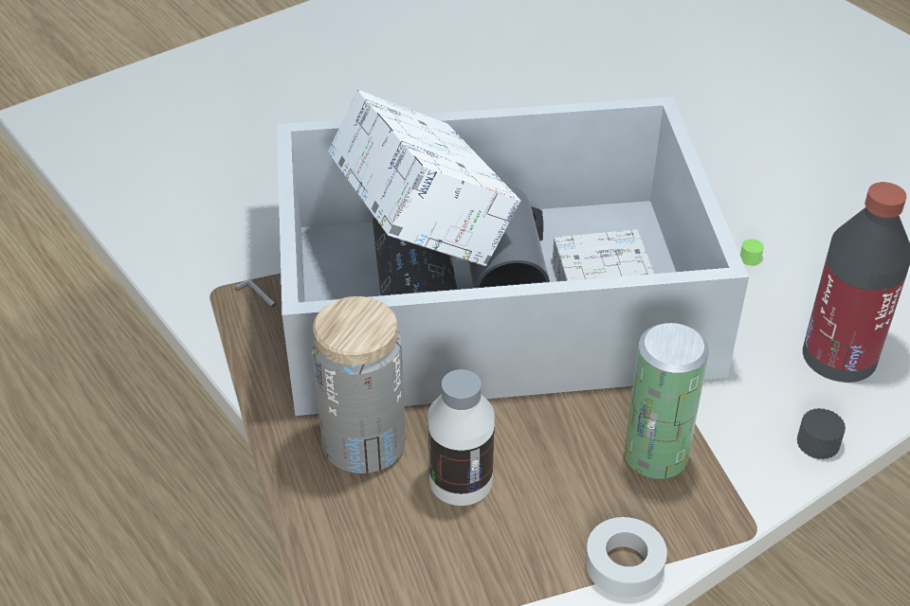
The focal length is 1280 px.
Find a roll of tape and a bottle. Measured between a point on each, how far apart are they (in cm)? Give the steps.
Roll of tape: at (620, 575), depth ≈ 95.7 cm
Bottle: at (859, 289), depth ≈ 105.3 cm
Gap across the image ≈ 30.0 cm
Depth gap = 105.3 - 95.7 = 9.6 cm
Distance = √(gap across the image² + depth gap²) = √(30.0² + 9.6²) = 31.5 cm
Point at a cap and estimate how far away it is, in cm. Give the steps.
Location: (821, 434)
Opposite edges: (813, 457), (828, 410)
Size in pixels = √((828 - 813)² + (457 - 410)²) = 49 px
True size ≈ 4.2 cm
Distance = focal length × true size / size in pixels = 1280 × 4.2 / 49 = 109.7 cm
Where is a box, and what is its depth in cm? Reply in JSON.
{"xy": [422, 179], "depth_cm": 102.7}
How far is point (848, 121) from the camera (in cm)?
141.1
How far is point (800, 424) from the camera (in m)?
1.070
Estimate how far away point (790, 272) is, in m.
1.232
